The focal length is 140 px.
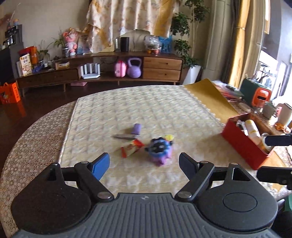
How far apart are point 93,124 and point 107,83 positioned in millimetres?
1637

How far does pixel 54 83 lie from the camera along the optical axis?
155.8 cm

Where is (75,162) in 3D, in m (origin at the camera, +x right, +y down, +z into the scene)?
(-0.166, 0.097, 0.289)

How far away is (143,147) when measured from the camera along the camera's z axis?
35.0 cm

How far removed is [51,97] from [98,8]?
135.0 centimetres

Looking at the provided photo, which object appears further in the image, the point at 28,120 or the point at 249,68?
the point at 249,68

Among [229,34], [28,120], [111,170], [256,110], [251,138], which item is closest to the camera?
[111,170]

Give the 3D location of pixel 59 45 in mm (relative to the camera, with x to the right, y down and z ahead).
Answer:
(-1228, -1105, 1464)

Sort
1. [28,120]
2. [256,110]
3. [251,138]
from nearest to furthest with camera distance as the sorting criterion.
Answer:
1. [251,138]
2. [256,110]
3. [28,120]

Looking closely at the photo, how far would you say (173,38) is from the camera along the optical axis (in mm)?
1686

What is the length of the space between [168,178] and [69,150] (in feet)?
0.85

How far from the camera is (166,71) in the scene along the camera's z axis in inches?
65.98

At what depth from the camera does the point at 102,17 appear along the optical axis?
1.33 meters

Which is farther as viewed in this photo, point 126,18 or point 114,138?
point 126,18

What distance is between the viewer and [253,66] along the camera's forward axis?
128.3cm

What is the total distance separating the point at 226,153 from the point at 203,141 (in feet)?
0.27

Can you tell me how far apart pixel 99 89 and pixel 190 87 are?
1387 millimetres

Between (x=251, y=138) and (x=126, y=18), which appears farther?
(x=126, y=18)

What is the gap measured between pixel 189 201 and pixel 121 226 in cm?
3.2

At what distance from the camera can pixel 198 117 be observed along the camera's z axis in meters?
0.48

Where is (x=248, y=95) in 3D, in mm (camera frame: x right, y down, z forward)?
(600, -154, 614)

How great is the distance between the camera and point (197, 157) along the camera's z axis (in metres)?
0.33

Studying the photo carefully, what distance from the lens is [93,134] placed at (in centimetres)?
37.4
